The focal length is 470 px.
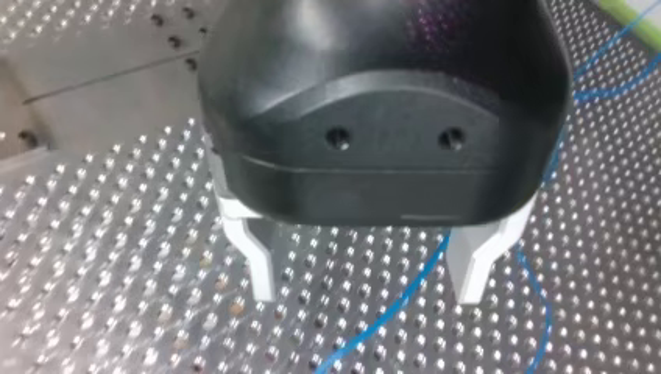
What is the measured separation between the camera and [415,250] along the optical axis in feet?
1.26

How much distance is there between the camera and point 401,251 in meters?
0.38

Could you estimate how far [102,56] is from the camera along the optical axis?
0.38m

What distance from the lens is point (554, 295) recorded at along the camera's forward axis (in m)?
0.41

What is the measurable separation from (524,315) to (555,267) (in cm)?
6.4

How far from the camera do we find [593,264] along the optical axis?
43.5 cm

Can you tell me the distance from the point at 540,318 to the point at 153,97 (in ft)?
1.19

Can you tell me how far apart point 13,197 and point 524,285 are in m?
0.39

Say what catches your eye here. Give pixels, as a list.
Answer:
- cable (390, 312)

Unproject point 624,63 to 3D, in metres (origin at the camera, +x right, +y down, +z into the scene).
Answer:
(0.346, -0.166, 0.569)

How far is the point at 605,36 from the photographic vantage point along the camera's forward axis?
0.59 metres

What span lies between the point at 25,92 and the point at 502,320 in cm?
40.9

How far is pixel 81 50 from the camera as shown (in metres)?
0.38

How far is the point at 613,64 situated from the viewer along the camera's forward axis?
56.4 cm

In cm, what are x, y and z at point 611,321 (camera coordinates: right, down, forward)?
(24.1, 10.5, 41.4)
